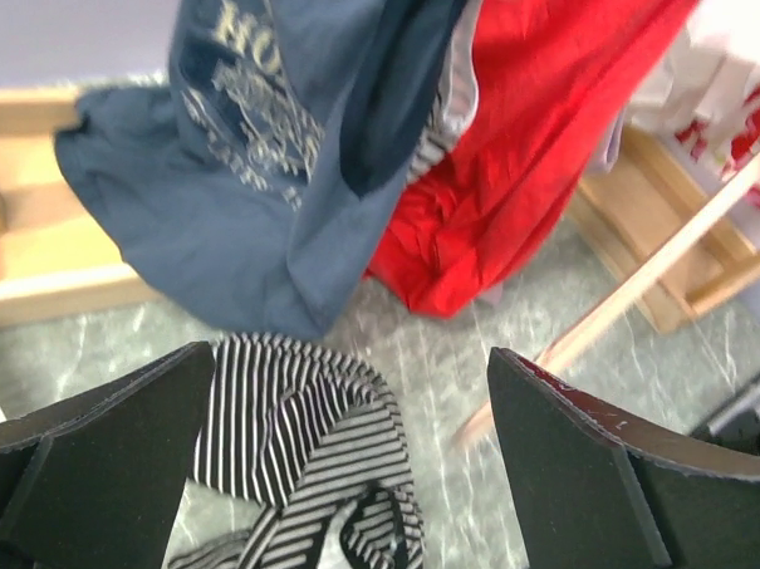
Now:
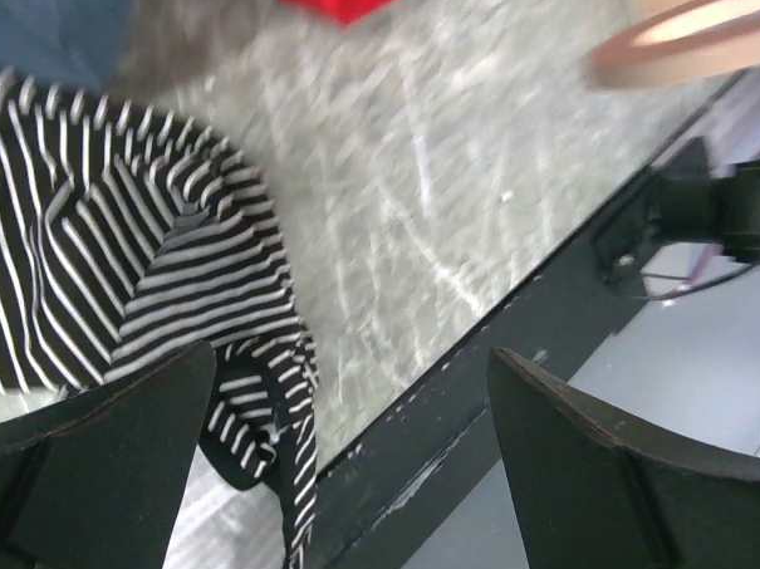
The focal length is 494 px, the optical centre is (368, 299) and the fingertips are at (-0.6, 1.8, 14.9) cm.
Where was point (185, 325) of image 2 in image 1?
[342, 471]
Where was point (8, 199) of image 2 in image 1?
[262, 394]
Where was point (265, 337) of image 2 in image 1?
[390, 485]
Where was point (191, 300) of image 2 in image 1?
[348, 454]
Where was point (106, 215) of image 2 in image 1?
[310, 400]
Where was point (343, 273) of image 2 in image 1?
[445, 474]
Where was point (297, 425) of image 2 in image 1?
[409, 543]
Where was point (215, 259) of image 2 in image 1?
[366, 425]
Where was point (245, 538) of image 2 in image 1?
out of view
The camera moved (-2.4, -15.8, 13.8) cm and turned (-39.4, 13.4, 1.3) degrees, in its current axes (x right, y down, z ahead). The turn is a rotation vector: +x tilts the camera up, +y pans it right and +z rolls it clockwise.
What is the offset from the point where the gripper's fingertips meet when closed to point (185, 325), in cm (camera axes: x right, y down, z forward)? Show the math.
Match in image 1: (342, 471)
Lens distortion: small
With the camera's turn undone = (342, 471) rotated by (39.4, -13.4, -1.3) degrees = (217, 117)
Shift in y = 117 − 325 = -208 px
Pixels from centre = 117 − 299 = -182 px
Depth = (focal length × move down − pixels from centre × move ahead) / shift = (494 × (-15.8) − (-182) × 13.8) / (-208) = (-7805.2 − (-2511.6)) / (-208) = -5293.6 / (-208) = 25.5 cm
Right of the camera = (x − centre x) × depth / focal length = (185 − 368) × 25.5 / 494 = -9.4 cm
Down from the camera = (y − centre y) × depth / focal length = (325 − 299) × 25.5 / 494 = 1.3 cm
Offset = (right, down, depth) − fingertips = (-9.4, 1.3, 25.5) − (-0.6, 1.8, 14.9) = (-8.8, -0.5, 10.6) cm
Would the fingertips close on that exact spot? no
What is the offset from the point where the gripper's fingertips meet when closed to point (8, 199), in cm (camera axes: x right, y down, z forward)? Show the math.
Match in image 1: (262, 394)
Lens distortion: small
With the camera's turn undone = (262, 394) rotated by (39.4, -13.4, -1.3) degrees = (104, 26)
Shift in y = 26 − 199 = -173 px
Pixels from centre = 26 − 299 = -273 px
Depth = (focal length × move down − pixels from centre × move ahead) / shift = (494 × (-15.8) − (-273) × 13.8) / (-173) = (-7805.2 − (-3767.4)) / (-173) = -4037.8 / (-173) = 23.3 cm
Right of the camera ≈ -17.3 cm
Down from the camera ≈ -4.8 cm
Offset = (right, down, depth) − fingertips = (-17.3, -4.8, 23.3) − (-0.6, 1.8, 14.9) = (-16.7, -6.6, 8.4) cm
Would the fingertips close on that exact spot? no
